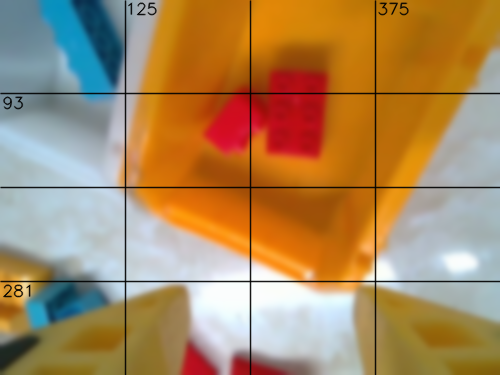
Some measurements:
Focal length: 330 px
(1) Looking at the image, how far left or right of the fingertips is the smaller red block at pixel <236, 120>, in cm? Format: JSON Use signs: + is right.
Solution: {"right_cm": -1.8}
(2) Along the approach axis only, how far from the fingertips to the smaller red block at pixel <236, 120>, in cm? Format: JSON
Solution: {"estimate_cm": 10.8}
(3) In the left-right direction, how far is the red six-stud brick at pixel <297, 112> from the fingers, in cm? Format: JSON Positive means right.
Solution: {"right_cm": 1.5}
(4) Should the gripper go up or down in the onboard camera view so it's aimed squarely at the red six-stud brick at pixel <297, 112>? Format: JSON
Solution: {"estimate": "up"}
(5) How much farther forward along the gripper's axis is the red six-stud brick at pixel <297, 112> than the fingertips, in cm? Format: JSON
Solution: {"estimate_cm": 11.3}
